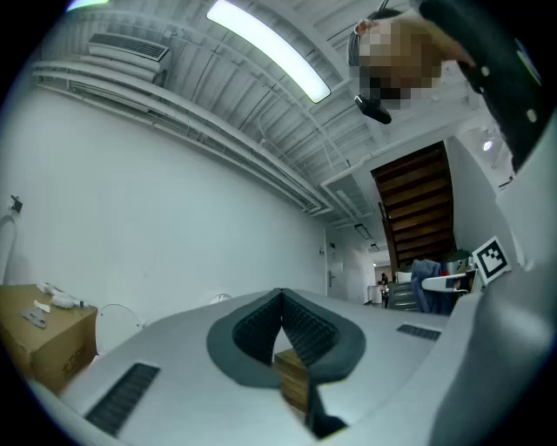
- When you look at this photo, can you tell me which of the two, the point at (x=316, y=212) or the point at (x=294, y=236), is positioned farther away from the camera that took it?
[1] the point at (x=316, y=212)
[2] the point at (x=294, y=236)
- 1
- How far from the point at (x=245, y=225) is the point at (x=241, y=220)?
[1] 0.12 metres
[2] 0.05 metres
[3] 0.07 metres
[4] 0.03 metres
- 3
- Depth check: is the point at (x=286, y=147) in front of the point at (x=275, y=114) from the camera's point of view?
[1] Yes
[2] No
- 2
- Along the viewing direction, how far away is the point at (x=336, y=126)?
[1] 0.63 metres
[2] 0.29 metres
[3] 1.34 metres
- 3
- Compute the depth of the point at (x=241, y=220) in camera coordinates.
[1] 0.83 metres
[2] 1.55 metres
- 2
